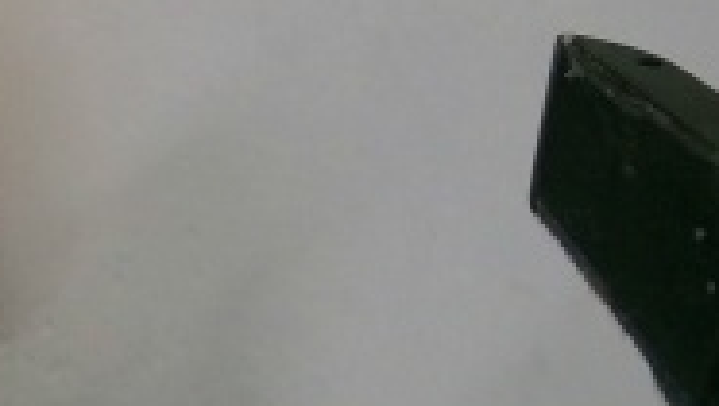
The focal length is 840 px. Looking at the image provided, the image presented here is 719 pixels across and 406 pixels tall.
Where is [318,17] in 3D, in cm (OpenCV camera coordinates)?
(-1.1, -5.0, 22.5)

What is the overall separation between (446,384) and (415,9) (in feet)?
0.33

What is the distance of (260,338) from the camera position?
184mm

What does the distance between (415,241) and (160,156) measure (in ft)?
0.21

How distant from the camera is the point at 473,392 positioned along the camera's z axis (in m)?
0.19

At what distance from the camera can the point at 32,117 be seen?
0.618 feet

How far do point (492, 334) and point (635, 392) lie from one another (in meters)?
0.03

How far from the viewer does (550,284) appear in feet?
0.69

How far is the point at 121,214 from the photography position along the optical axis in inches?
7.30

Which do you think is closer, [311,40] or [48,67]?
[48,67]

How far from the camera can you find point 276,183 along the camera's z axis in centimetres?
20.0

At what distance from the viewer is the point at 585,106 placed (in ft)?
0.34

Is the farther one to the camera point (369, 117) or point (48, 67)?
point (369, 117)

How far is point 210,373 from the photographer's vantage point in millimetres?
177

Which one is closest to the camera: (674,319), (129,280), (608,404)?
(674,319)

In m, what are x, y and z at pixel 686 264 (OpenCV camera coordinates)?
(0.031, 0.006, 0.090)

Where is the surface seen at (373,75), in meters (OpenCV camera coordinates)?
(0.003, -0.034, 0.222)

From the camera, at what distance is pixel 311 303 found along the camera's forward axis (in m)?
0.19

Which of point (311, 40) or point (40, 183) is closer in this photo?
point (40, 183)

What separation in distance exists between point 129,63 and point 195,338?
0.07 metres

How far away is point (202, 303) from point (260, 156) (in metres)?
0.04

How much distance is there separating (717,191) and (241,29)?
153mm

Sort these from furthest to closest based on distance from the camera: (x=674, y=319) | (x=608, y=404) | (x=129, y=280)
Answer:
(x=608, y=404), (x=129, y=280), (x=674, y=319)
